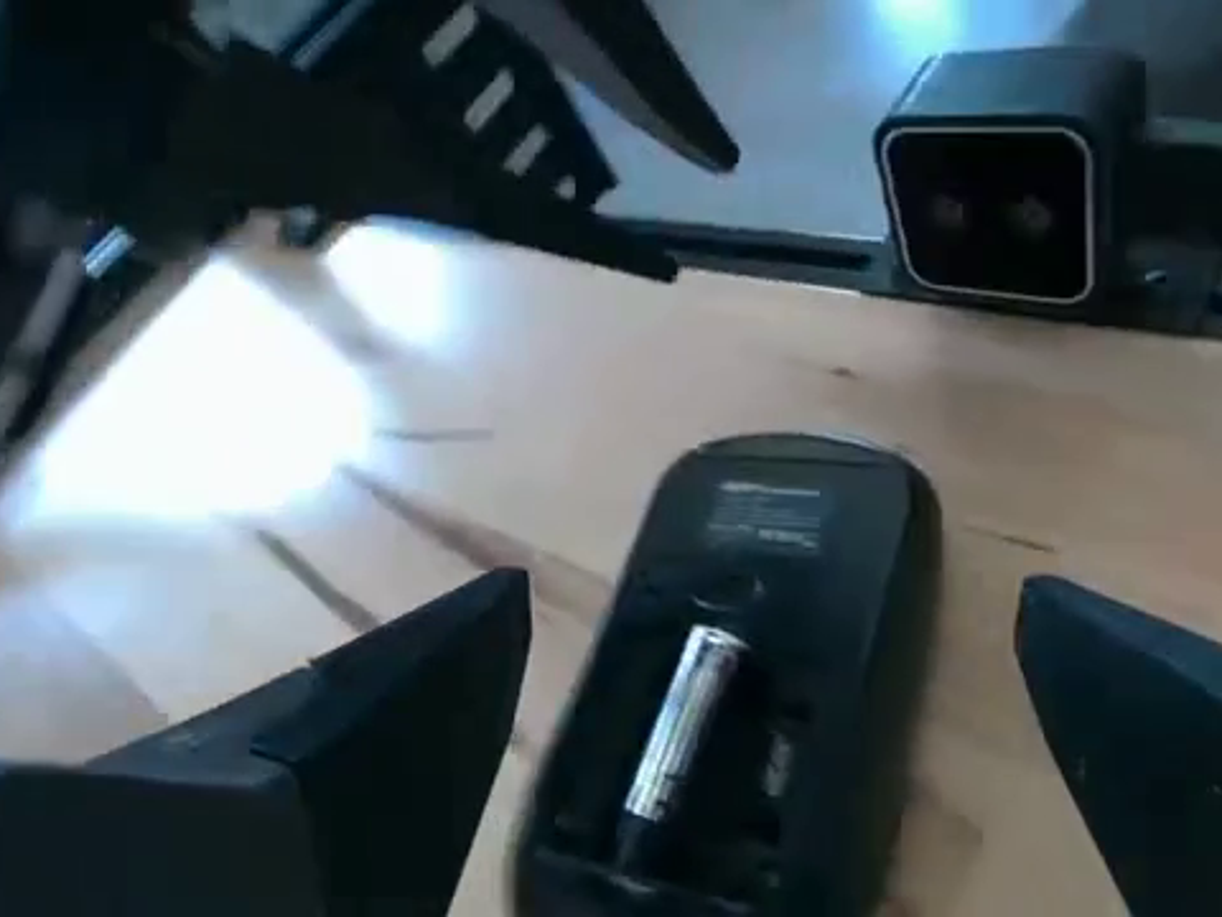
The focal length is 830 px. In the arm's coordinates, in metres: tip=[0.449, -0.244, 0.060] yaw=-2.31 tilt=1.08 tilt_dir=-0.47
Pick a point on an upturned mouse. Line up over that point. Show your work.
Upturned mouse: pixel (749, 668)
Going straight down, the gripper lands at: (863, 701)
Gap right in the image: about -0.019 m
Gap up in the image: about 0.007 m
Image right, in the arm's axes = (cos(yaw), sin(yaw)) = (cos(-2.31), sin(-2.31)) = (-0.674, -0.739)
Image up, in the arm's axes = (-sin(yaw), cos(yaw)) = (0.739, -0.674)
Move = gap right * image right + gap up * image up = -0.019 * (-0.674, -0.739) + 0.007 * (0.739, -0.674) = (0.018, 0.009) m
Goal = tip + move = (0.449, -0.244) + (0.018, 0.009) = (0.467, -0.235) m
Length of the move = sqrt(0.018^2 + 0.009^2) = 0.02012 m
Lined up before moving (within 0.02 m)? 0.02012 >= 0.02, so no
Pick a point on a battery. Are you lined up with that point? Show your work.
Battery: pixel (683, 727)
Going straight down, the gripper lands at: (863, 701)
Gap right in the image: about -0.028 m
Gap up in the image: about -0.004 m
Image right, in the arm's axes = (cos(yaw), sin(yaw)) = (cos(-2.31), sin(-2.31)) = (-0.674, -0.739)
Image up, in the arm's axes = (-sin(yaw), cos(yaw)) = (0.739, -0.674)
Move = gap right * image right + gap up * image up = -0.028 * (-0.674, -0.739) + (-0.004) * (0.739, -0.674) = (0.016, 0.023) m
Goal = tip + move = (0.449, -0.244) + (0.016, 0.023) = (0.465, -0.221) m
Length of the move = sqrt(0.016^2 + 0.023^2) = 0.028 m
Lined up (within 0.02 m)? 0.028 >= 0.02, so no
